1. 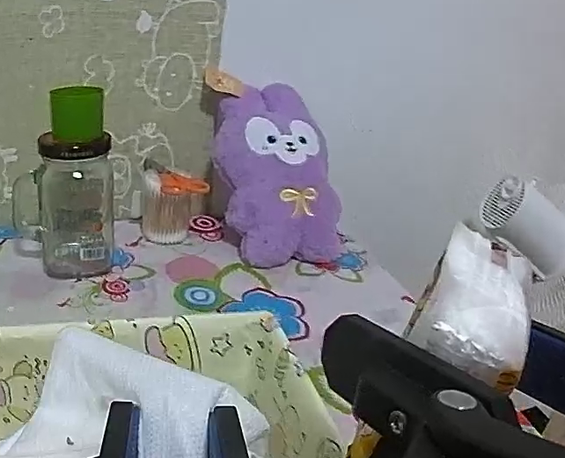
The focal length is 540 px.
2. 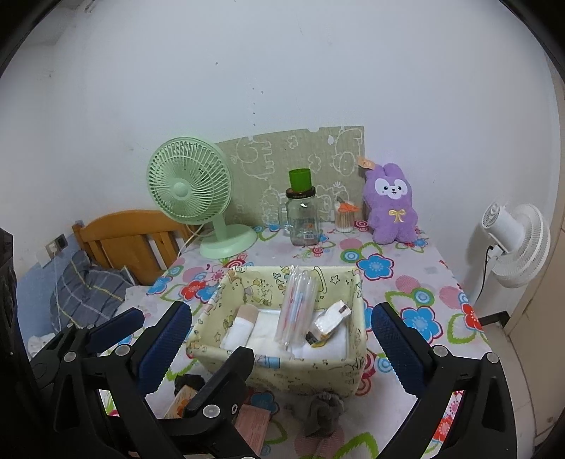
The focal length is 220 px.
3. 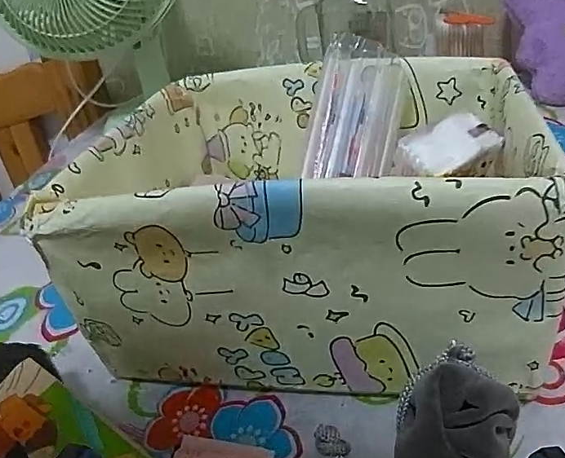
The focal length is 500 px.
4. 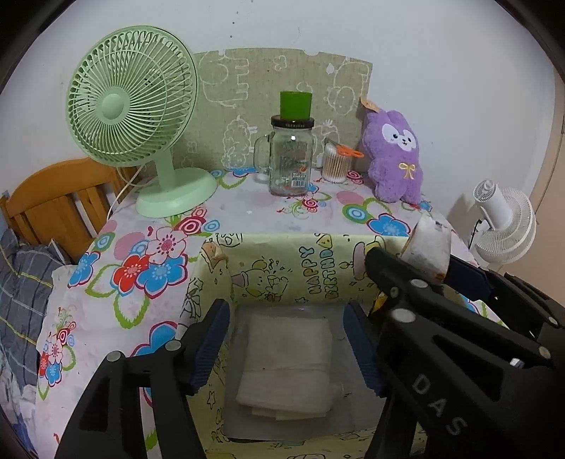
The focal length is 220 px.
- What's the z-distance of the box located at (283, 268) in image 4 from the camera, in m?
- 0.173 m
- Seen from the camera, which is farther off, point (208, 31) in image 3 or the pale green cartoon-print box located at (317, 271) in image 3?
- point (208, 31) in image 3
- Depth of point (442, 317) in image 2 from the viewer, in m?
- 0.279 m
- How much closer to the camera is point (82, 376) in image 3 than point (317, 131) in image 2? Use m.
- 0.299 m
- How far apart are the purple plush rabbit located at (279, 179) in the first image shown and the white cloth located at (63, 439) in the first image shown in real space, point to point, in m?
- 0.484 m
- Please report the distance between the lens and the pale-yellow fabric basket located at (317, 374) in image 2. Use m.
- 0.187 m
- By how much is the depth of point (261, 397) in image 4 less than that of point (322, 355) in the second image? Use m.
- 0.140 m
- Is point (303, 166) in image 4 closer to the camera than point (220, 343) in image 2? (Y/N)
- N
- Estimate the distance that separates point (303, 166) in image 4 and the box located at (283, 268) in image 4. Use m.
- 0.240 m
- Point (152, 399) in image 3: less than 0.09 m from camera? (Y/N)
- N
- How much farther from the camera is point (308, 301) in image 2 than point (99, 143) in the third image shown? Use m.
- 0.050 m
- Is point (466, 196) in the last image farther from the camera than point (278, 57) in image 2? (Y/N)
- Y
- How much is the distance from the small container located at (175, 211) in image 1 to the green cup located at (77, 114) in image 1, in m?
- 0.174 m
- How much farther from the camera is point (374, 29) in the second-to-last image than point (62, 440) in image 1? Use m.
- 0.343 m
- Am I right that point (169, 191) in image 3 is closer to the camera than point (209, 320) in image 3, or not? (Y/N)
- Y
